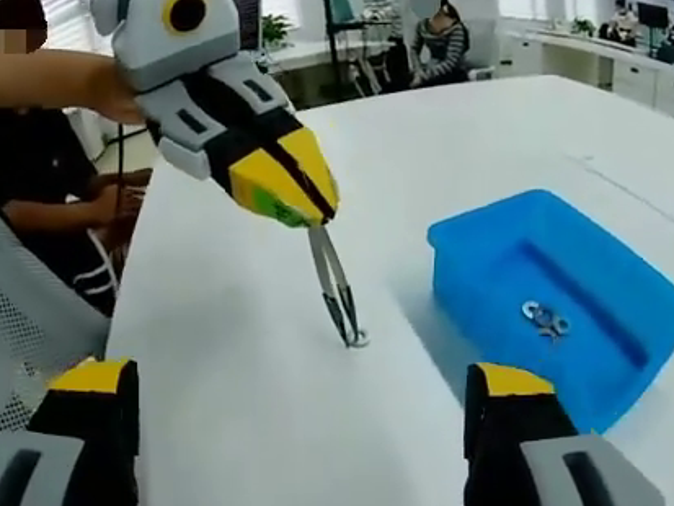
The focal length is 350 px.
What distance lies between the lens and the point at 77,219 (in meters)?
0.587

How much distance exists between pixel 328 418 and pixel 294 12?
14.952ft

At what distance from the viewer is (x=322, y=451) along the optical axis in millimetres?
163

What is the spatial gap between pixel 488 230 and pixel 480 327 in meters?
0.082

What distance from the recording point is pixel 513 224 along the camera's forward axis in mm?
249

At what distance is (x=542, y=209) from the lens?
0.242 meters

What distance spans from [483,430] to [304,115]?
0.680 meters

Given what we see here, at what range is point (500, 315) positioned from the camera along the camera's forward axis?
16.7 cm

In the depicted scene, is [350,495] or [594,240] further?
[594,240]

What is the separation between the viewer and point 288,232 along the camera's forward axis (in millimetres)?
331

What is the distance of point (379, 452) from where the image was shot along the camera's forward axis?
159 millimetres

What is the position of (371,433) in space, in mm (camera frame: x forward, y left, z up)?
(169, -20, -98)

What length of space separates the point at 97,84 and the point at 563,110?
0.785 meters

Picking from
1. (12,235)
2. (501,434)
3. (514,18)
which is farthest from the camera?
(514,18)

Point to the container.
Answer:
(630, 359)

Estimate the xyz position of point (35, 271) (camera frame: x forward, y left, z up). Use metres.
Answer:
(0.193, 0.233, -0.024)

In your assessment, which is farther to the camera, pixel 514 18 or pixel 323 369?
pixel 514 18

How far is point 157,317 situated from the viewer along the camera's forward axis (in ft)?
0.817
